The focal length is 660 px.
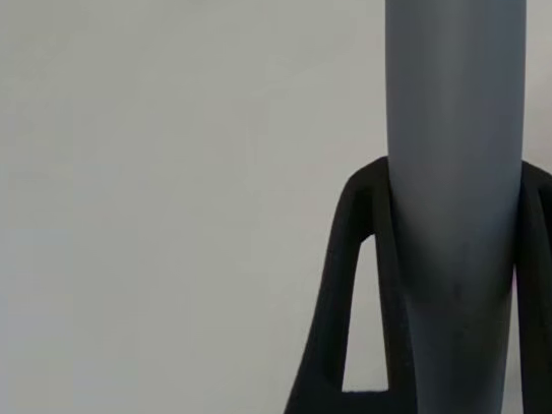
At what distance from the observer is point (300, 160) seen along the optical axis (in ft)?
0.90

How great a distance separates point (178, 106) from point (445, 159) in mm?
210

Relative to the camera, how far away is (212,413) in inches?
11.52

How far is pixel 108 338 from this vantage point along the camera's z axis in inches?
12.33

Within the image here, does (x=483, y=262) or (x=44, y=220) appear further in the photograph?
(x=44, y=220)

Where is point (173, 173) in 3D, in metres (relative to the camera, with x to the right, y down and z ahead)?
(-0.042, -0.014, 0.298)

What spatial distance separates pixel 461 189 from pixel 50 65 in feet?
0.86

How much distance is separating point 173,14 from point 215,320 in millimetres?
133

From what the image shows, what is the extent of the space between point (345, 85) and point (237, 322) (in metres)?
0.11

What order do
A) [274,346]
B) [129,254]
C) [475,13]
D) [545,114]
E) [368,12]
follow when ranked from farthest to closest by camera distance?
[129,254]
[274,346]
[368,12]
[545,114]
[475,13]

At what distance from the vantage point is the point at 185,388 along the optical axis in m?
0.30

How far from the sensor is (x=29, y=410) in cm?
33.1

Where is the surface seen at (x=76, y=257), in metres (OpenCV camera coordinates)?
(-0.087, 0.023, 0.319)

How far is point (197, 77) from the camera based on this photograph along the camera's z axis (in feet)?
0.96

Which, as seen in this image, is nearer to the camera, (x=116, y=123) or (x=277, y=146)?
(x=277, y=146)

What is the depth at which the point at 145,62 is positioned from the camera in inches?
11.90

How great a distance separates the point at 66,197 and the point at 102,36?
0.243ft

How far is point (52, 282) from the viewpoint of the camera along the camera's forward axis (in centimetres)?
32.5

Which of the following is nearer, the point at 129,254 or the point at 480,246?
the point at 480,246

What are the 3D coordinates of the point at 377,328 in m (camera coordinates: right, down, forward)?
(0.041, 0.049, 0.262)

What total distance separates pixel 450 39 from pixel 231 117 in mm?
196

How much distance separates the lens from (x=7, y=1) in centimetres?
33.1

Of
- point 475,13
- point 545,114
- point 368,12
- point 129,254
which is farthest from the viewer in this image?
point 129,254
